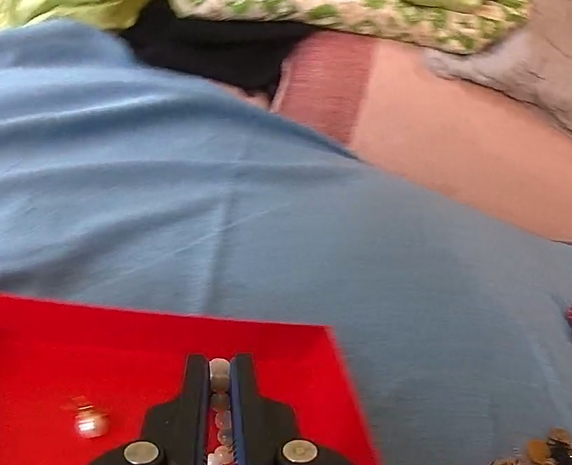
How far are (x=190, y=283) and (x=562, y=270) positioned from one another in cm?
62.2

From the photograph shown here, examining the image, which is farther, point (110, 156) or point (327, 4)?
point (327, 4)

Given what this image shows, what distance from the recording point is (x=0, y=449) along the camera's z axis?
0.468 ft

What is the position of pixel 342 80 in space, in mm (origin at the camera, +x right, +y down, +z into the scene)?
(84, -214, 583)

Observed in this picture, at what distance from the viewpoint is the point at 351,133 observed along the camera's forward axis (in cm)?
60.7

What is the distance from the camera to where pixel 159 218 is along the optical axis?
317 mm

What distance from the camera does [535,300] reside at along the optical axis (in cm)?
48.2

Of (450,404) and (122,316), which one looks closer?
(122,316)

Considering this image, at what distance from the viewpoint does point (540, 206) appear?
2.270 feet

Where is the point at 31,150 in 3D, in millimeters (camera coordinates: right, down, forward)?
(-204, -70, 303)

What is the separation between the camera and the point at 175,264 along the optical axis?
28.9cm

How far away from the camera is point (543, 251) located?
63.2 cm

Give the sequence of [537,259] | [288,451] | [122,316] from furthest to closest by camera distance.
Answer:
[537,259]
[122,316]
[288,451]

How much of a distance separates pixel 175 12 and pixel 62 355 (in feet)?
1.638

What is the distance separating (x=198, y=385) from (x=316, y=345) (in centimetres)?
16.1

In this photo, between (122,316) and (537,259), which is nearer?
(122,316)

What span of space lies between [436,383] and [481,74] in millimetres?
498

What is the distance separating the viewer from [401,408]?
10.71 inches

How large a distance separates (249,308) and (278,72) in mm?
436

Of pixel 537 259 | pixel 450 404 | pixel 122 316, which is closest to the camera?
pixel 122 316

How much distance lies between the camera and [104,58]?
46.5 centimetres

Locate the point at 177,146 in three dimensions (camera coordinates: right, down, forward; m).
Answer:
(-0.103, -0.084, 0.403)

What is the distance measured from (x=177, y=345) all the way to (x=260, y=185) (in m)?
0.225
